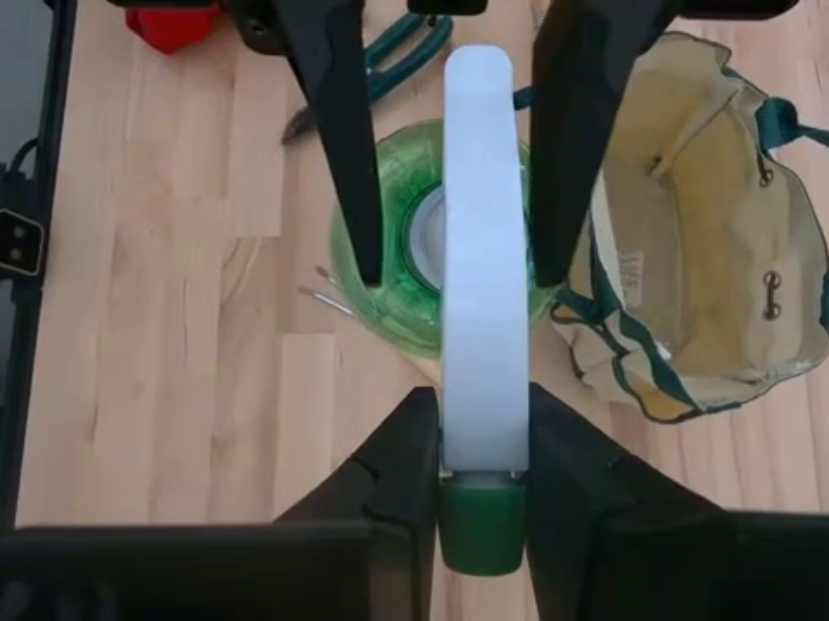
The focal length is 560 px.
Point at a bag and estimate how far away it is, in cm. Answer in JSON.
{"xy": [702, 304], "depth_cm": 38.6}
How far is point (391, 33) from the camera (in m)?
0.46
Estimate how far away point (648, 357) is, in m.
0.28
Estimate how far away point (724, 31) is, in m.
0.46
